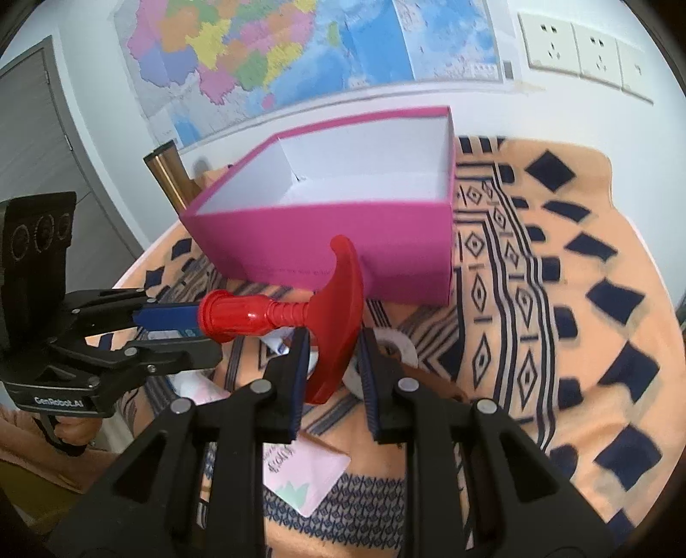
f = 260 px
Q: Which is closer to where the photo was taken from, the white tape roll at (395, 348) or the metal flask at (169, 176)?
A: the white tape roll
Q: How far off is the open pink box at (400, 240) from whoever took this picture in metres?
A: 0.175 metres
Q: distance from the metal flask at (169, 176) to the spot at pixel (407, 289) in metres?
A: 0.545 metres
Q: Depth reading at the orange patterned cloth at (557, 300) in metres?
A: 0.165 metres
